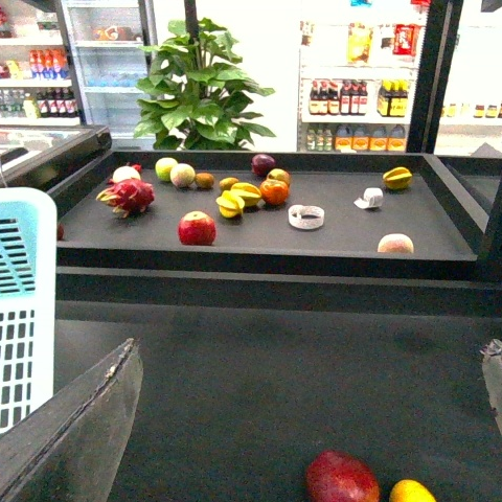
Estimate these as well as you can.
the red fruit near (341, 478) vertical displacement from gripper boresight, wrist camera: Down 39.0 cm.
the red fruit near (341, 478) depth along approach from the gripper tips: 20.8 cm.
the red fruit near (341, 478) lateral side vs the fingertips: Right.
